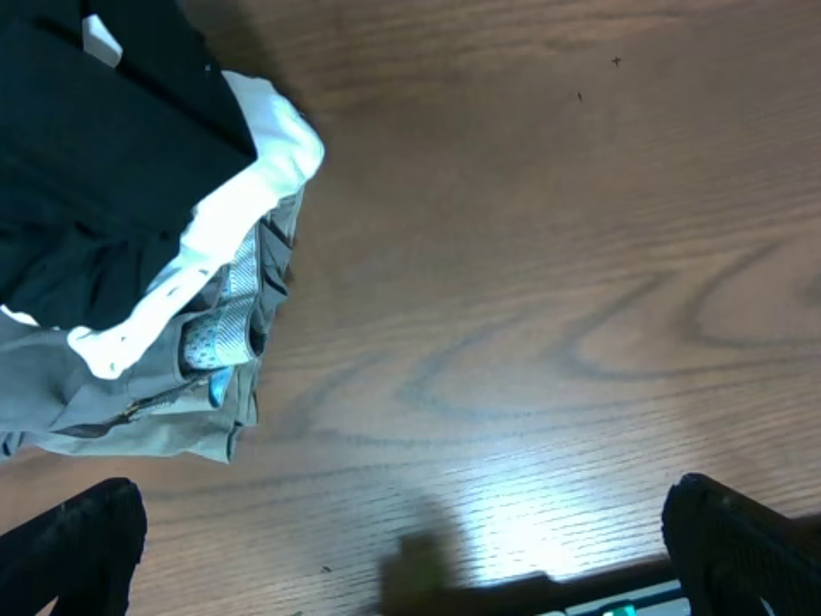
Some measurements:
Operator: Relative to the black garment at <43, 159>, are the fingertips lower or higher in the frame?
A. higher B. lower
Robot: B
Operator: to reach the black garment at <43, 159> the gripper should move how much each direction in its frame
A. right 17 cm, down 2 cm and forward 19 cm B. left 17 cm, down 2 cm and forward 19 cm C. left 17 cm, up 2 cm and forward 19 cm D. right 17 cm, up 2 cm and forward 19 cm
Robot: C
